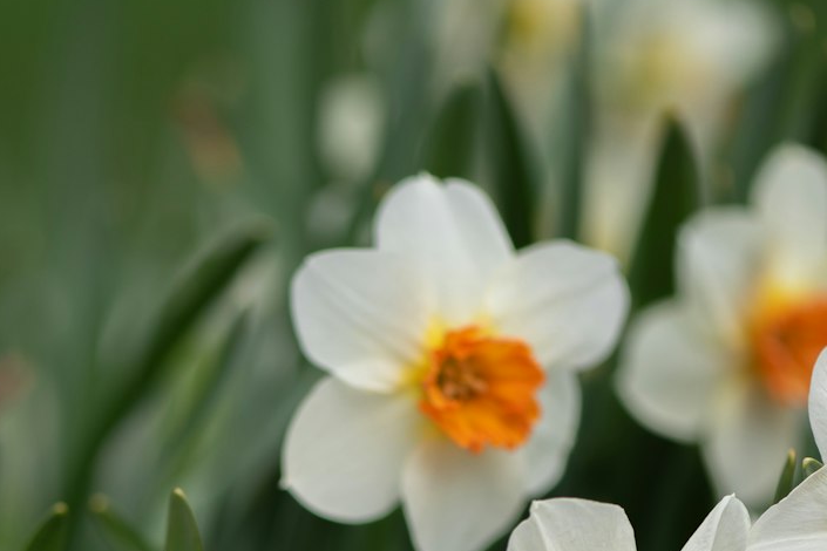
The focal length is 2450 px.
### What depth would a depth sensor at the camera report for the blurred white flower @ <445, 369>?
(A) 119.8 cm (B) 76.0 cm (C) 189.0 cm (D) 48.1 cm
D

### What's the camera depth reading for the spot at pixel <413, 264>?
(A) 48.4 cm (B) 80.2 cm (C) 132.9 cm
A

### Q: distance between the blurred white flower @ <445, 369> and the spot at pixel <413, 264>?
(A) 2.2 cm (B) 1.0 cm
A

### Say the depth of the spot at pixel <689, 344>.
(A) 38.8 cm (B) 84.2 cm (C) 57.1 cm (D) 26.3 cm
C

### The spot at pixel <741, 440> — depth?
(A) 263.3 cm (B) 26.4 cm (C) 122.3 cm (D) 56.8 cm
D

